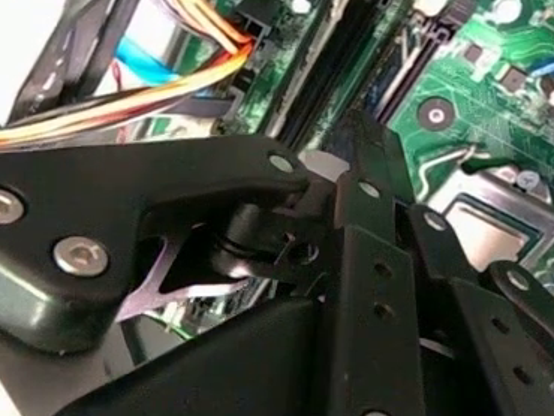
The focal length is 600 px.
The depth of point column 415, row 217 minus the depth of point column 102, row 337 comes out to 0.051 m.
Between point column 108, row 41 and point column 348, row 243, the nearer to the camera turns out to be point column 348, row 243.
Point column 292, row 145 and point column 102, row 337 are 0.128 m apart.
